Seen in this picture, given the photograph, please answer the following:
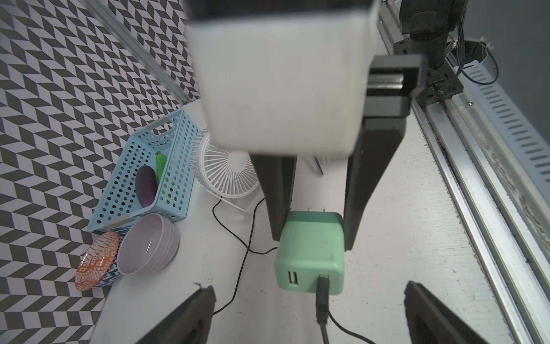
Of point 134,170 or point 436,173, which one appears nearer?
point 436,173

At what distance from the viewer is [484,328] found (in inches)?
8.07

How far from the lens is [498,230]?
0.23 meters

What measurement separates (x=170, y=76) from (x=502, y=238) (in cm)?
93.5

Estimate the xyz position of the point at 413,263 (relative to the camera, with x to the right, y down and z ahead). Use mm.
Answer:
(163, 100, 251)

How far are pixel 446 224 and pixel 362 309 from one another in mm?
154

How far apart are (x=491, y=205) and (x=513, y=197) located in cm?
2.4

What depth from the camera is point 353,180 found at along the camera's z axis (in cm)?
9.8

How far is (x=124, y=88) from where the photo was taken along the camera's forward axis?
22.90 inches

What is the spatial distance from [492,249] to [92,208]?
2.475 feet

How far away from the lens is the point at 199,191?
0.46 metres

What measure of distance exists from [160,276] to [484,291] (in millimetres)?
523

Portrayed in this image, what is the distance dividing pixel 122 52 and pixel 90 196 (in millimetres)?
427

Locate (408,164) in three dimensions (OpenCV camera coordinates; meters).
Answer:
(0.192, -0.025, 0.309)

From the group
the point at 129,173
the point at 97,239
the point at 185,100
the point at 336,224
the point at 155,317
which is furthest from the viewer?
the point at 185,100

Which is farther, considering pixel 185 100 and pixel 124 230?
pixel 185 100

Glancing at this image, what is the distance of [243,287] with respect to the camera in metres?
0.32

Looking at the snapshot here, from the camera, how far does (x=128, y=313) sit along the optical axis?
1.270 ft

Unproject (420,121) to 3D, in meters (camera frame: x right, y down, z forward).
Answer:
(0.228, -0.096, 0.332)

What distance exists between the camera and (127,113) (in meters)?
0.57

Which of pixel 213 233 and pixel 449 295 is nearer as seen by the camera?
pixel 449 295

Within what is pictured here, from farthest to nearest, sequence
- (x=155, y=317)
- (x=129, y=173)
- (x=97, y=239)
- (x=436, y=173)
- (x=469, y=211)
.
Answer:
(x=129, y=173)
(x=97, y=239)
(x=155, y=317)
(x=436, y=173)
(x=469, y=211)

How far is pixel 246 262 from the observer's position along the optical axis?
13.21 inches
